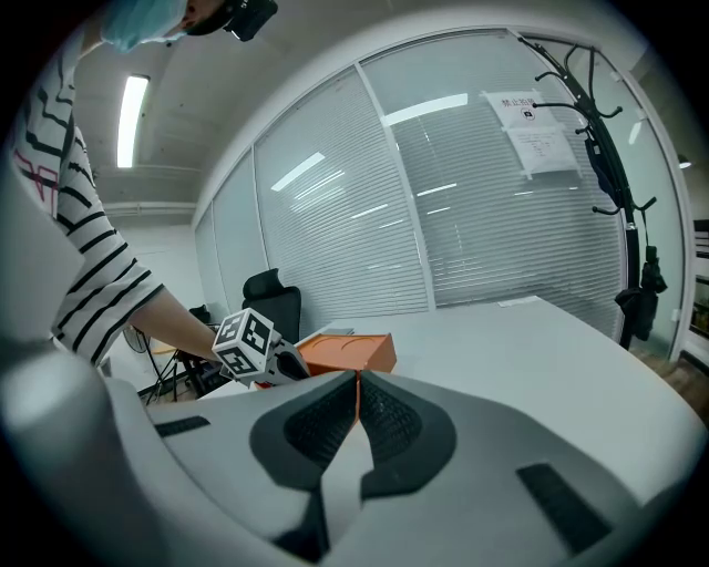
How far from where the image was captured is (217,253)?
5.478 feet

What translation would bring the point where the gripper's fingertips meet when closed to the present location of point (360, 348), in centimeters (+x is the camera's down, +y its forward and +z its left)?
(9.6, 27.9, -1.5)

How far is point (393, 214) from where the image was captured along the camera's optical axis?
2.457 ft

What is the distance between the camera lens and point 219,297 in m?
1.826

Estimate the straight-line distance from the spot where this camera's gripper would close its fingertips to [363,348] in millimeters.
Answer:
292

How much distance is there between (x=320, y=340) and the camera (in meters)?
0.483

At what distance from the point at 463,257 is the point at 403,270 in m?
0.276

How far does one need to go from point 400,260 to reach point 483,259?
0.372 metres

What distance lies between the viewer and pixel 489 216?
570mm

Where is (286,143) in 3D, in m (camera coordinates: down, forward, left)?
(-1.054, 0.964, 0.523)

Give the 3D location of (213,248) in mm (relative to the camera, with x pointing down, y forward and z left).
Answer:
(-474, 1727, 1833)

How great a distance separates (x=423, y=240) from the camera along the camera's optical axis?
27.55 inches

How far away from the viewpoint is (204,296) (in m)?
2.218

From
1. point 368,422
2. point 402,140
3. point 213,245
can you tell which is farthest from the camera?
point 213,245

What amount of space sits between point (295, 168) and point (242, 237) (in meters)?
0.829

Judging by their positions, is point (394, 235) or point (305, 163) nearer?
point (394, 235)

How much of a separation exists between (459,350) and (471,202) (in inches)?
24.02

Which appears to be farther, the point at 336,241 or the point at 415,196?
the point at 336,241

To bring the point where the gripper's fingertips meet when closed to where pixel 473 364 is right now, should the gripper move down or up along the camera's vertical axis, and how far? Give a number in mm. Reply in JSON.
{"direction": "down", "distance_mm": 121}

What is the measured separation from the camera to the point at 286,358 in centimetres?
31.1

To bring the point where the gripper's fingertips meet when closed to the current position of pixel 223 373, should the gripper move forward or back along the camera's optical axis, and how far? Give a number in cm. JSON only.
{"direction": "forward", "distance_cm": 15.3}

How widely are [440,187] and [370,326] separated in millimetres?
703

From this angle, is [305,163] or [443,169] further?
[305,163]

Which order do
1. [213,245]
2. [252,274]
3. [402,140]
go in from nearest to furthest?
[402,140] → [252,274] → [213,245]

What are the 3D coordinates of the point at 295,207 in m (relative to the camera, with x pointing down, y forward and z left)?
(-0.515, 1.009, 0.407)

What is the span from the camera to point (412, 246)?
739 mm

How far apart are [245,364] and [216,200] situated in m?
2.352
